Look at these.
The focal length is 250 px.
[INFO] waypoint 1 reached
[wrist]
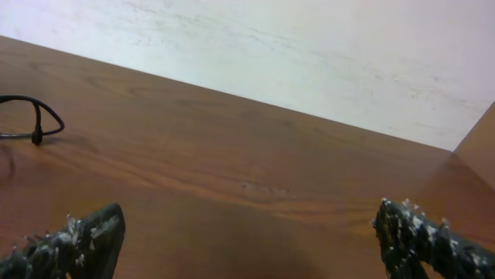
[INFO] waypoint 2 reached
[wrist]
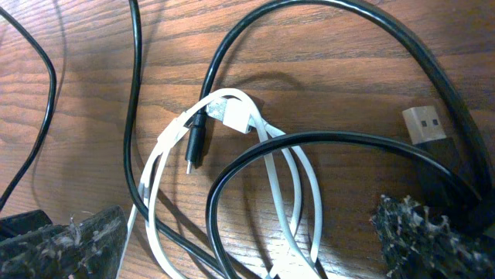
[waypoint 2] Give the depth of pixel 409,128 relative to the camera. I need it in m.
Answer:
About 0.094 metres.
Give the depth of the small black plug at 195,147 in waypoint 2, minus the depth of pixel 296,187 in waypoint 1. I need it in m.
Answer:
-0.242 metres.
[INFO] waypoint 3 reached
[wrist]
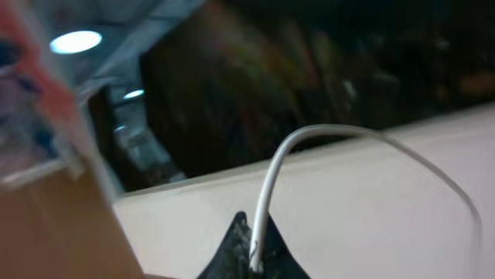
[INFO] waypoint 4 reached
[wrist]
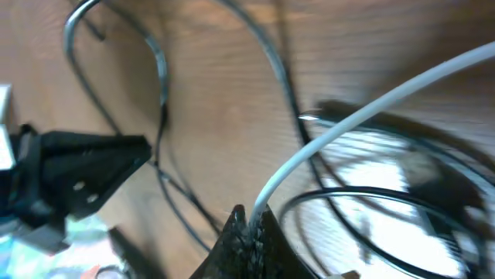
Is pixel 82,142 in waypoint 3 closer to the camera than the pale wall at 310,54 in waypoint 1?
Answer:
Nope.
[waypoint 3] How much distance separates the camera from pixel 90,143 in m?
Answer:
About 1.070 metres.
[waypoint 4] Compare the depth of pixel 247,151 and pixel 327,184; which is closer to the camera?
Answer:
Pixel 327,184.
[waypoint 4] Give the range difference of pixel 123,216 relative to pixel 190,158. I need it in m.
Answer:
About 0.245 metres.
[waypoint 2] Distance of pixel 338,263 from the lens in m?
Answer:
About 0.102 metres.
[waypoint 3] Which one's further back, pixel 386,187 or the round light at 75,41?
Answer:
The round light at 75,41.
